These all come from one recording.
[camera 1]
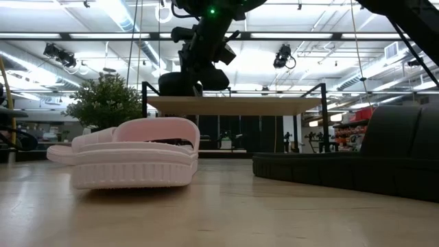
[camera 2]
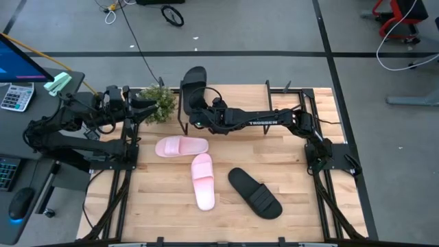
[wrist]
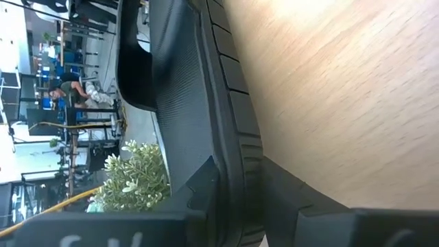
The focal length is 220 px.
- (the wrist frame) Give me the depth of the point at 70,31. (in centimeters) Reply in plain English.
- It's about 414.9 cm away.
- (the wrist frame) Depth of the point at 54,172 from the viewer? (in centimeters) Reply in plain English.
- I'd say 398.8 cm.
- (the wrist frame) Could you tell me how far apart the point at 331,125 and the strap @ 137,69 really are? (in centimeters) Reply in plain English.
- approx 16.3 cm
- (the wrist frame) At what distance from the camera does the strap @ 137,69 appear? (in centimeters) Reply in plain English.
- Its depth is about 19.7 cm.
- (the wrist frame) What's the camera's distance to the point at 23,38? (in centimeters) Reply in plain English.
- About 371.9 cm from the camera.
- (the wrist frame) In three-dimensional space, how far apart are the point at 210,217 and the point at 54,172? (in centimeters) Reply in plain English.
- Close to 497.2 cm.
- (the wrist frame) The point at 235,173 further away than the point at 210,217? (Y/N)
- Y
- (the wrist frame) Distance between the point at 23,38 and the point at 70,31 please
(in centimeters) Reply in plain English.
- Best guess: 73.0 cm.
